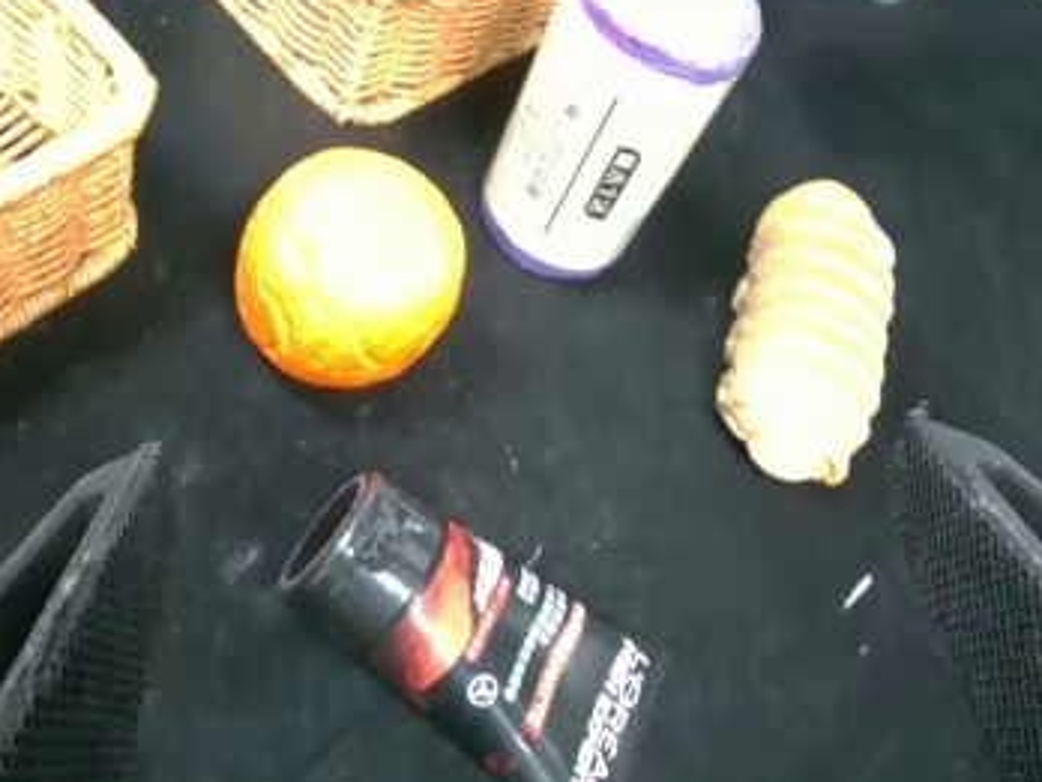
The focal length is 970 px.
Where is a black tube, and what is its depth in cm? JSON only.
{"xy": [510, 663], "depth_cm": 28.6}
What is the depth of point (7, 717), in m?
0.077
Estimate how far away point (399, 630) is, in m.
0.270
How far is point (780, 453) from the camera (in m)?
0.375
